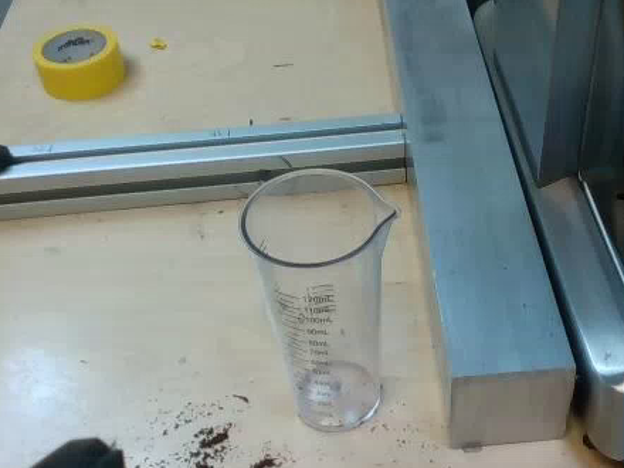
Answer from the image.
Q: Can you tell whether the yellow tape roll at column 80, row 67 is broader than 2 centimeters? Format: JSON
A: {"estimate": true}
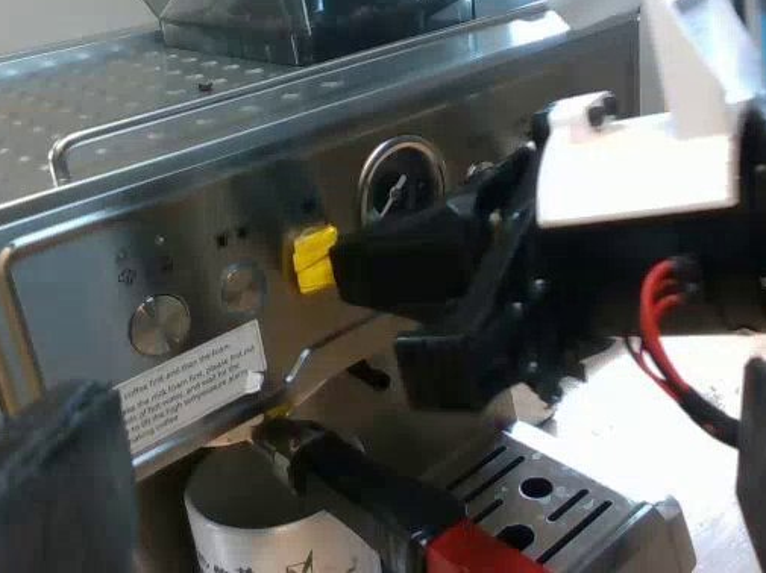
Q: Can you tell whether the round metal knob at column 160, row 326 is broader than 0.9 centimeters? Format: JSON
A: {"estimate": true}
